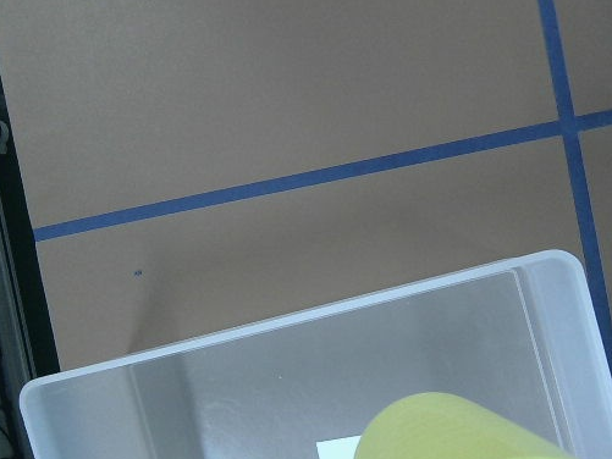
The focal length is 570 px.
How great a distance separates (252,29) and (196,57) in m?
0.04

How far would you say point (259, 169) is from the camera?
0.41 meters

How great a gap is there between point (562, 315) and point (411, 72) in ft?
0.61

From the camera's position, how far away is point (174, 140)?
0.42 meters

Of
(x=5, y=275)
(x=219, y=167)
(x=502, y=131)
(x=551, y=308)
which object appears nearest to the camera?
(x=551, y=308)

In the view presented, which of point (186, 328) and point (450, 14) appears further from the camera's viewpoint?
point (186, 328)

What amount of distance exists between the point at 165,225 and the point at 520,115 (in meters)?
0.26

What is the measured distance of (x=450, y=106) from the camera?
0.39 metres

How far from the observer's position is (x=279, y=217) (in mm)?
407

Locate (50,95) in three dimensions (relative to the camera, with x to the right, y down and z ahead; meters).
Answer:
(-0.192, -0.100, 0.437)

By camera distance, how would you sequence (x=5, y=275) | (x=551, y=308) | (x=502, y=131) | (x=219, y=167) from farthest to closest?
(x=5, y=275) > (x=219, y=167) > (x=502, y=131) > (x=551, y=308)

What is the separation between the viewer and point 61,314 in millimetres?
436

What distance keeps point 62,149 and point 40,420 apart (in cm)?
20.2

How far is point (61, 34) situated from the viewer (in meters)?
0.43

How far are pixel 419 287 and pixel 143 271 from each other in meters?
0.23

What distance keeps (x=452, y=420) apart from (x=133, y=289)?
307 millimetres

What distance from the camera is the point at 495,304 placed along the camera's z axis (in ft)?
1.24

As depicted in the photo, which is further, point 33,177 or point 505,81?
point 33,177

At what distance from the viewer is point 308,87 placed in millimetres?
403

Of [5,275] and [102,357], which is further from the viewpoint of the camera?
[5,275]

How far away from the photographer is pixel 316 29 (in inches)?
15.83

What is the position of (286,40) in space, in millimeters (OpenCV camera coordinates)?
(-14, -132, 406)

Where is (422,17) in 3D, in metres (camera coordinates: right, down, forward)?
(0.079, -0.143, 0.389)
